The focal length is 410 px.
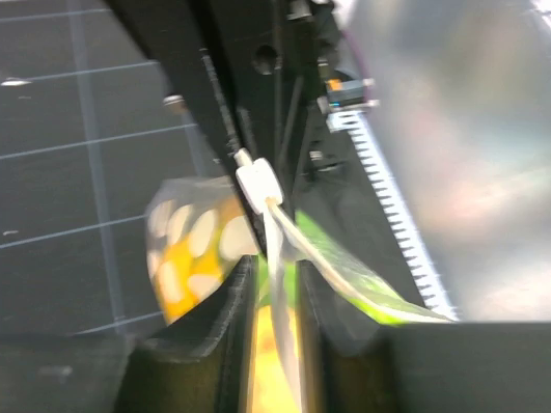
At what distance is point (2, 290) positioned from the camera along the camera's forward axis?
38.2cm

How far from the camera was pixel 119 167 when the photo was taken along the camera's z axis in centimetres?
45.1

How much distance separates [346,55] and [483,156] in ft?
0.735

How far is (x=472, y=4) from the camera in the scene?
641 millimetres

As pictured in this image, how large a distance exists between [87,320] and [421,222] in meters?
0.361

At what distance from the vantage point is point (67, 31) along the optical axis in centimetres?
52.9

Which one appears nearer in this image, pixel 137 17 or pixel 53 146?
pixel 137 17

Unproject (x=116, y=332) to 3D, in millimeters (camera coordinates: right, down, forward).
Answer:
(-147, 117, 376)

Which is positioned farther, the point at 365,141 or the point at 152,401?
the point at 365,141

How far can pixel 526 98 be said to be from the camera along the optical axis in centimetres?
56.3

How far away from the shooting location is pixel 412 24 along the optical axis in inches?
23.79

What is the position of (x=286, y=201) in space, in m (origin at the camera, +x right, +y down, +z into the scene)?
(0.005, -0.002, 0.170)

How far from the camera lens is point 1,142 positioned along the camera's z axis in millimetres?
449

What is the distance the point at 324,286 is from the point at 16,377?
8.5 centimetres

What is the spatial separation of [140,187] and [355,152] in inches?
9.83

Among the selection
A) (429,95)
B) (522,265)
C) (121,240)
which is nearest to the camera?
(121,240)

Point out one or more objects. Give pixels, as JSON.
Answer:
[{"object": "zipper strip", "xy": [274, 263]}]

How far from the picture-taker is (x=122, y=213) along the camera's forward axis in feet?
1.403
